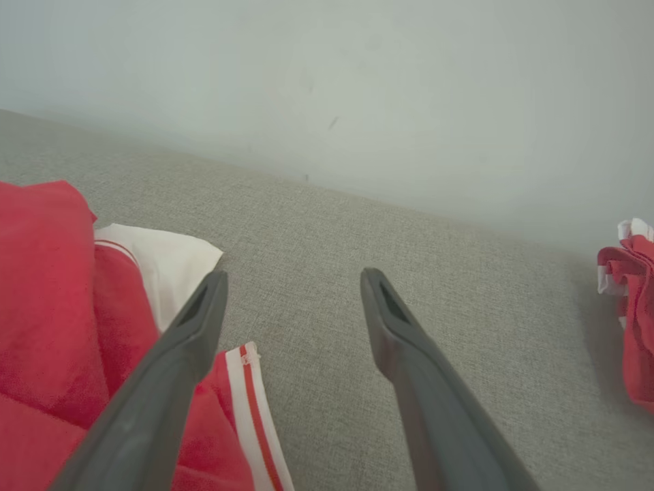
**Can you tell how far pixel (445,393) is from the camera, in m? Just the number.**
0.067

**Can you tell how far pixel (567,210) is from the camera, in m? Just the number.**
0.411

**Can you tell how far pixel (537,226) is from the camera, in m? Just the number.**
0.435

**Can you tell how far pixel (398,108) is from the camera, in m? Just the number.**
0.391

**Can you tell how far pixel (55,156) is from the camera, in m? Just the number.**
0.313

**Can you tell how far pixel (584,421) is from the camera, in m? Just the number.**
0.184

